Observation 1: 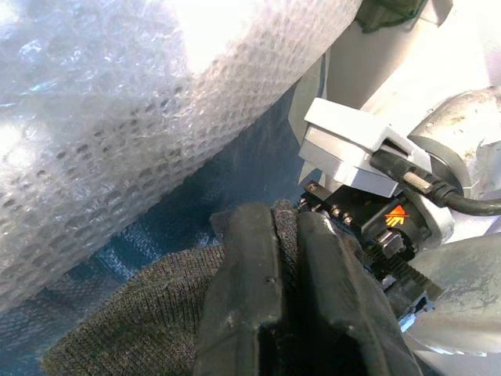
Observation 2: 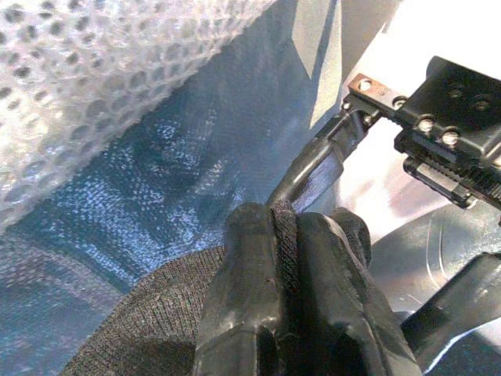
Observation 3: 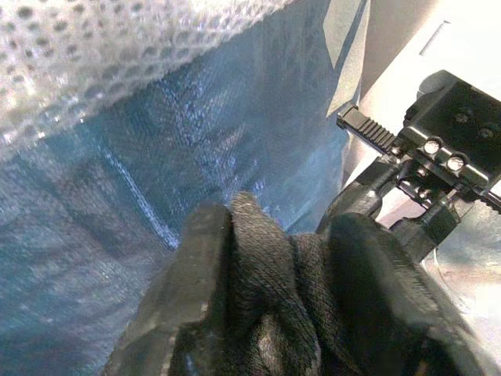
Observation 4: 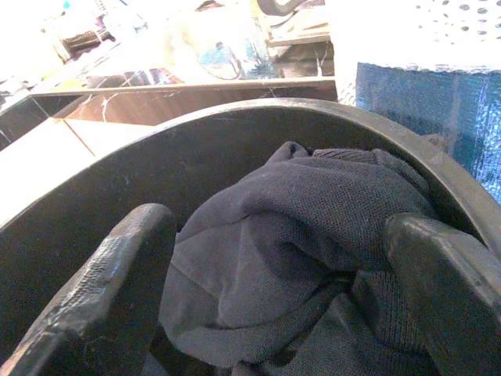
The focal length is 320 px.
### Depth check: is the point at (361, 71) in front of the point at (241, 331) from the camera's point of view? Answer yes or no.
no

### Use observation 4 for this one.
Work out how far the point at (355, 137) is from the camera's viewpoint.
0.16 meters

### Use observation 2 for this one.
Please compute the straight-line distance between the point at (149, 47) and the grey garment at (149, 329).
0.09 meters

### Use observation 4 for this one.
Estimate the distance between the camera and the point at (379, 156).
0.13 meters

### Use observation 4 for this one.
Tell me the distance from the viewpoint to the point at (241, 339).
0.14 meters

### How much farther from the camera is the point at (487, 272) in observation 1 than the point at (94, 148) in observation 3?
0.11 meters

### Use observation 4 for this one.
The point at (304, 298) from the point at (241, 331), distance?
0.03 meters

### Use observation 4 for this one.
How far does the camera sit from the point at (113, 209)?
0.26 meters

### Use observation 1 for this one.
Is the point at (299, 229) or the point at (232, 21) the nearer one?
the point at (299, 229)

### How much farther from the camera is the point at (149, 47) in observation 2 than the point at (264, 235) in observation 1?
0.04 meters

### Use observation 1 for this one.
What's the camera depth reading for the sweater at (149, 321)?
0.09 meters

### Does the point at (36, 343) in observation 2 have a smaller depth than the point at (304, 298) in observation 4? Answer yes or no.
no

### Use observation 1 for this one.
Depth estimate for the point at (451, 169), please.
0.16 meters

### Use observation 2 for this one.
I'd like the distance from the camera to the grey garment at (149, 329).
0.09 meters

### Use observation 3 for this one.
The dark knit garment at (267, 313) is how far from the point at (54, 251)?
0.16 meters

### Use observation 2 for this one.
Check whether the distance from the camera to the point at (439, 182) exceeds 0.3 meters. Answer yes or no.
no

